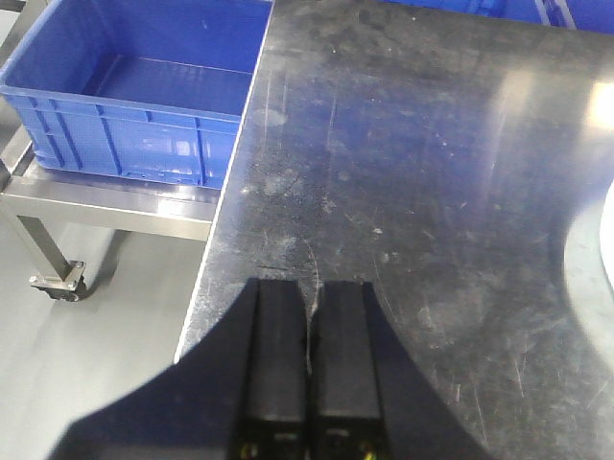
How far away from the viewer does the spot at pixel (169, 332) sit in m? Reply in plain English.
About 1.058 m.

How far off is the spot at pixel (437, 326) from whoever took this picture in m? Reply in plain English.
0.249 m, roughly.

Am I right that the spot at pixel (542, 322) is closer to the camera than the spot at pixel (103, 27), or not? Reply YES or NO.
YES

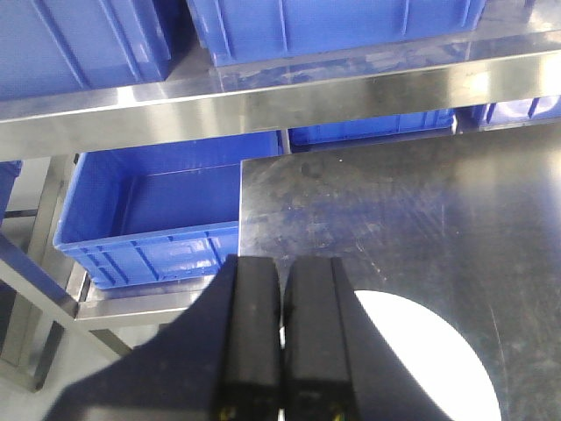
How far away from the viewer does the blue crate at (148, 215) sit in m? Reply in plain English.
About 1.057 m.

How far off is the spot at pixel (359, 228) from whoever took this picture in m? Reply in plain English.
0.456 m, roughly.

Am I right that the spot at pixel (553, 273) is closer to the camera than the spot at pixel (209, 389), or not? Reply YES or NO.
NO

